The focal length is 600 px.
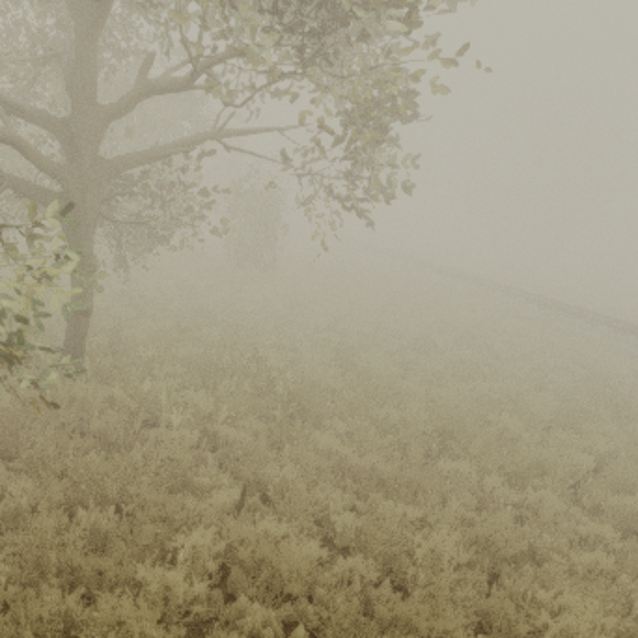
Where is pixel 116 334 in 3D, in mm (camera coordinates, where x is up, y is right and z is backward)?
(-317, -4021, -11415)

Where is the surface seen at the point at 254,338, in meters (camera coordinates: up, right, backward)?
(-0.49, -1.50, -13.45)

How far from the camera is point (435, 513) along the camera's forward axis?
7.27m

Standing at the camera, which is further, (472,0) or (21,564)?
(472,0)

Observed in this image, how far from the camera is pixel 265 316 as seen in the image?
16508 millimetres

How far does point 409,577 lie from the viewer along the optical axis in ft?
18.5

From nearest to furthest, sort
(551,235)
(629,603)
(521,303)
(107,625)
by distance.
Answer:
(107,625) → (629,603) → (521,303) → (551,235)

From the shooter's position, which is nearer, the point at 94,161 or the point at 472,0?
the point at 472,0

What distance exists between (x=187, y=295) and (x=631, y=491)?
1149 centimetres

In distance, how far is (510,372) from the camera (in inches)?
603

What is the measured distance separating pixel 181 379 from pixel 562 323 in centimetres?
1860

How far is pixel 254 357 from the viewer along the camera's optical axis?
37.3 feet

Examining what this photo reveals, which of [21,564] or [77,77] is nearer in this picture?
[21,564]

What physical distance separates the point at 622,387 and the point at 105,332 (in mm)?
12191

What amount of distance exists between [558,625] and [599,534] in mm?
3338

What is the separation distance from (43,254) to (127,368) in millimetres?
4594

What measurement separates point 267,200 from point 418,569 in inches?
838

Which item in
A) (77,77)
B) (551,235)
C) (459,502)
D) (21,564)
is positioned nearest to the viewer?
(21,564)

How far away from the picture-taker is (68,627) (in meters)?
4.26

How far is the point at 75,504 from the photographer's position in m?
5.96

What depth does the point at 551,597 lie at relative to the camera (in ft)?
20.1

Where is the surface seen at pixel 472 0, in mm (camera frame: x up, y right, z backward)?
(3564, 1654, -8000)

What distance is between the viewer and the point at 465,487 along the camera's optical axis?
844cm
